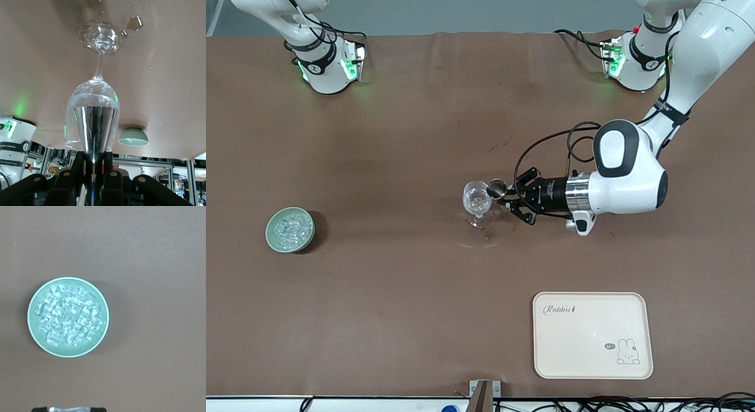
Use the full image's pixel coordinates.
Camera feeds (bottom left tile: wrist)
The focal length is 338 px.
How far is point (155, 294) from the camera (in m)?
0.608
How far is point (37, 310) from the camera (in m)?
0.575
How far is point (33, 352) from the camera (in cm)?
61.4
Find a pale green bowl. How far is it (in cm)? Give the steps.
Position in the image: (33, 318)
Edges: (27, 317), (110, 317)
Apparent size = 110 - 27 = 83 px
True size ~ 13.8 cm
Distance = focal length * true size / apparent size = 338 * 13.8 / 83 = 56.2 cm
